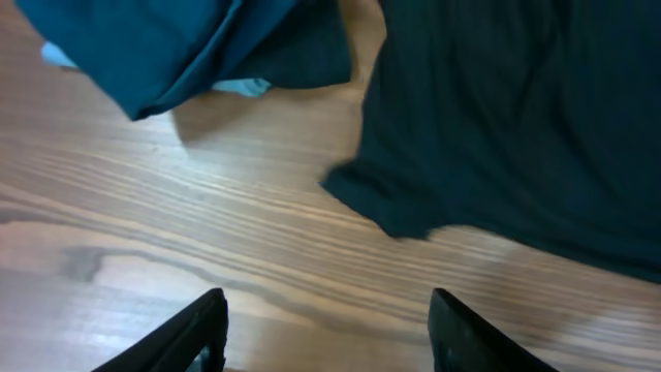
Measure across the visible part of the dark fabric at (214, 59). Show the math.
Actual size ≈ 25.6 cm
Edge pixels: (72, 59), (350, 59)
Size in pixels = 350 − 72 = 278 px
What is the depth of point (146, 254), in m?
0.38
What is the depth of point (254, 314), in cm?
38.2
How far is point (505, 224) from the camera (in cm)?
39.6
